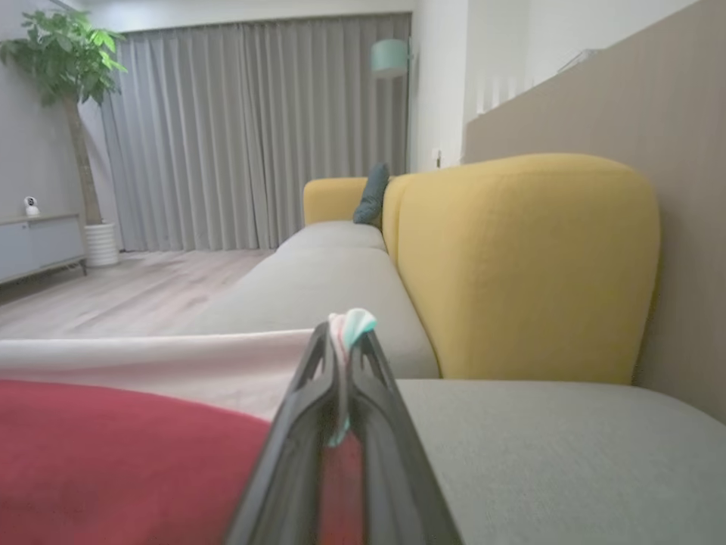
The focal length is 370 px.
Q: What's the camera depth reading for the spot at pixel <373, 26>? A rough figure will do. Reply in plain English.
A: From the lens, the spot at pixel <373, 26> is about 360 cm away.
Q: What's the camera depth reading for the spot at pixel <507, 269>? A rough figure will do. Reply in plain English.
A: From the lens, the spot at pixel <507, 269> is about 60 cm away.
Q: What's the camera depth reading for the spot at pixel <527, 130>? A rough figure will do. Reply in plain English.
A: From the lens, the spot at pixel <527, 130> is about 118 cm away.
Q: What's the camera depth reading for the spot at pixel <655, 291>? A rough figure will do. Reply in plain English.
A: From the lens, the spot at pixel <655, 291> is about 64 cm away.
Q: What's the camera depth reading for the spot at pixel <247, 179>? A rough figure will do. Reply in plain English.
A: From the lens, the spot at pixel <247, 179> is about 385 cm away.
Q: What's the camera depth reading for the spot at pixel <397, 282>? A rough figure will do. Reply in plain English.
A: From the lens, the spot at pixel <397, 282> is about 116 cm away.
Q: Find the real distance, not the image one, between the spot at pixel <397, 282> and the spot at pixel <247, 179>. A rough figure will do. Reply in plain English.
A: Straight-line distance, the spot at pixel <397, 282> to the spot at pixel <247, 179>: 314 cm.
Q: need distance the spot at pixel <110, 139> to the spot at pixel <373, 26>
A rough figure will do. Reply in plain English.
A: Taking depth into account, the spot at pixel <110, 139> and the spot at pixel <373, 26> are 283 cm apart.
